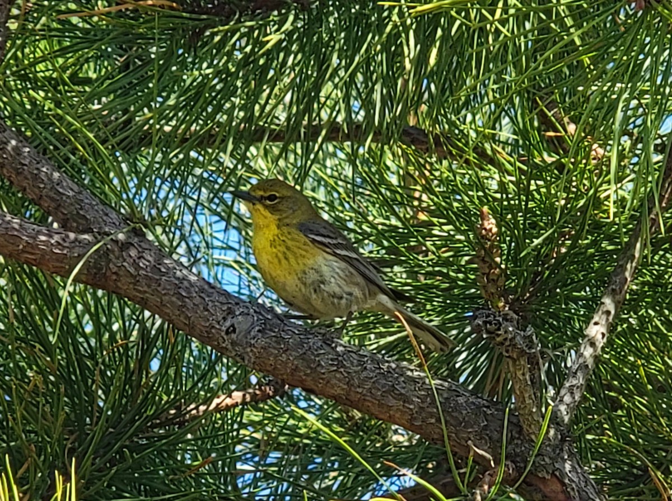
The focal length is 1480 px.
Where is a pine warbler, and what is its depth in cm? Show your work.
Pixel: (318, 261)
Opposite edges: (231, 193), (444, 350)
Span in the image = sqrt((444 - 231)**2 + (350 - 193)**2) = 265 px
True span ~ 13.4 cm
Distance from the camera = focal length * true span / span in the image = 1480 * 13.4 / 265 = 74.8 cm
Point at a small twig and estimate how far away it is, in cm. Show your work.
Pixel: (225, 402)
Opposite edges: (158, 421), (286, 386)
Span in the image = sqrt((286 - 158)**2 + (421 - 386)**2) = 133 px
True span ~ 5.7 cm
Distance from the camera = focal length * true span / span in the image = 1480 * 5.7 / 133 = 63.4 cm
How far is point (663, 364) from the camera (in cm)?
59.6
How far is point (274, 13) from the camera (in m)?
0.601
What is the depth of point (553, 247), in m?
0.582
